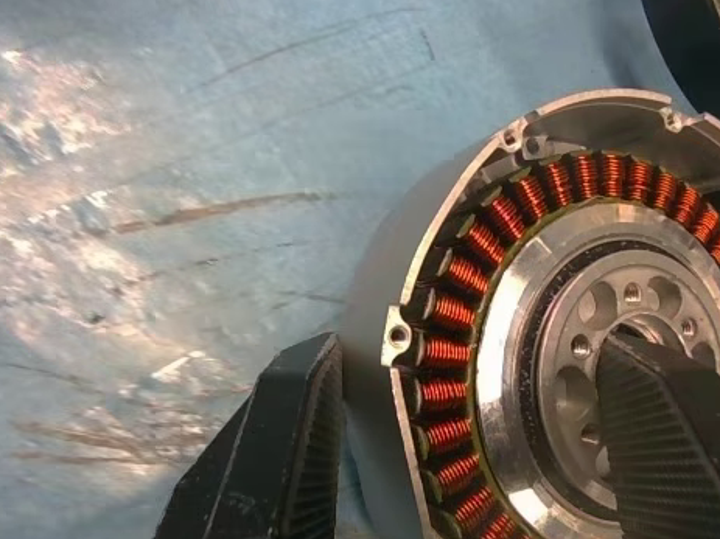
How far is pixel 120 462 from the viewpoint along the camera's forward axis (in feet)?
0.338

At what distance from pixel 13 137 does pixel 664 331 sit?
4.89 inches

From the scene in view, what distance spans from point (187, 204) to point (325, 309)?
3.3 centimetres

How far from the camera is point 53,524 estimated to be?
9.8 cm

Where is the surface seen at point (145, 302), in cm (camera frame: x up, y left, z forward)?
(-0.6, 3.8, 11.2)

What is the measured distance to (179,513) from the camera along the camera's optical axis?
6.5 centimetres

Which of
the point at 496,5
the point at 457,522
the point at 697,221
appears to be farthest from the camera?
the point at 496,5

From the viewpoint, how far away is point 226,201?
123mm

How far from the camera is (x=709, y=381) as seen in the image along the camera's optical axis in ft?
0.248

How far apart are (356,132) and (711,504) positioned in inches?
3.93

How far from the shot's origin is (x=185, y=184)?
121 millimetres

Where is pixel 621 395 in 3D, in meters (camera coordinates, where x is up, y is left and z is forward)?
(-0.019, -0.038, 0.087)

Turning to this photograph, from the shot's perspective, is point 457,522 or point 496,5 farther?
point 496,5

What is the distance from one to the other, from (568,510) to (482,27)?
11.7 cm

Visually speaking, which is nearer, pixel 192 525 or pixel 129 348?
pixel 192 525

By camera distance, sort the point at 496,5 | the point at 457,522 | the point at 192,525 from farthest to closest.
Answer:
the point at 496,5, the point at 457,522, the point at 192,525

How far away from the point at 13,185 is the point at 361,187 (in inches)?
2.55

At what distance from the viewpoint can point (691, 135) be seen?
4.99 inches

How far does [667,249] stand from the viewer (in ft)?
0.377

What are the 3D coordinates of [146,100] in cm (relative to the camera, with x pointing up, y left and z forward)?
(3.3, 4.2, 12.3)

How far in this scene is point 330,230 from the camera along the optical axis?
12.7 centimetres

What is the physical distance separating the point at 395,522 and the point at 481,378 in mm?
28
